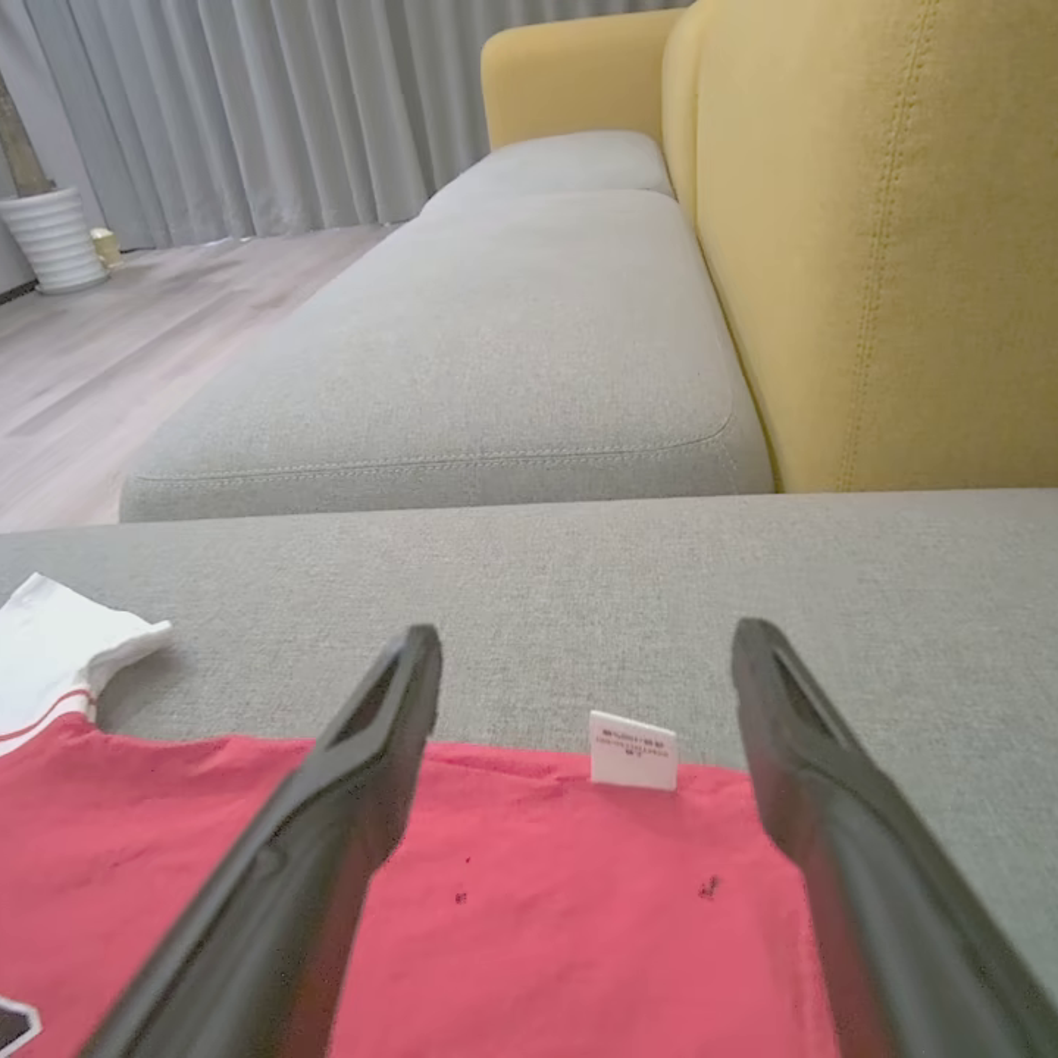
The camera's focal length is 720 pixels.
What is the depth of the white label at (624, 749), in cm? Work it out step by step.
Real span: about 2.7 cm
Endpoints: (590, 746), (678, 754)
Span in the image = sqrt((678 - 590)^2 + (754 - 746)^2) = 88 px
Depth = focal length * real span / span in the image = 720 * 2.7 / 88 = 22.1 cm
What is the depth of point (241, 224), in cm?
350.7
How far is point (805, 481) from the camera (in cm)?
55.8
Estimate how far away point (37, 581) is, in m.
0.363
